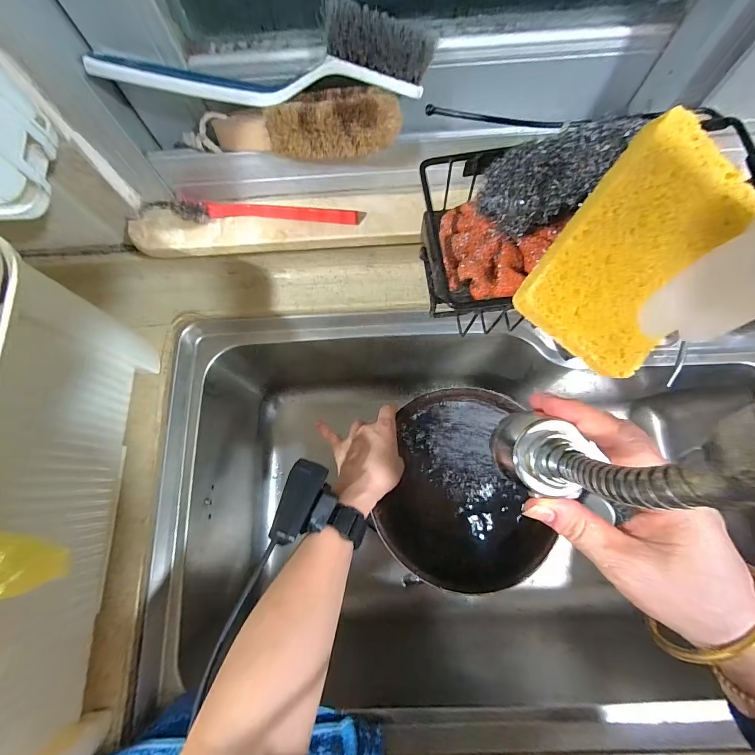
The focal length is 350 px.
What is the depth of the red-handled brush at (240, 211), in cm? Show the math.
Opposite edges: (141, 208), (363, 218)
Real span across the line of sight ≈ 20.7 cm
Span in the image = √((363 − 141)² + (218 − 208)²) = 222 px
Distance = focal length × real span ÷ span in the image = 350 × 20.7 ÷ 222 = 32.6 cm
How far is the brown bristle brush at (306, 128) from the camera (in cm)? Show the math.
Opposite edges: (183, 134), (403, 120)
Real span across the line of sight ≈ 17.6 cm
Span in the image = √((403 − 183)² + (134 − 120)²) = 220 px
Distance = focal length × real span ÷ span in the image = 350 × 17.6 ÷ 220 = 28.0 cm
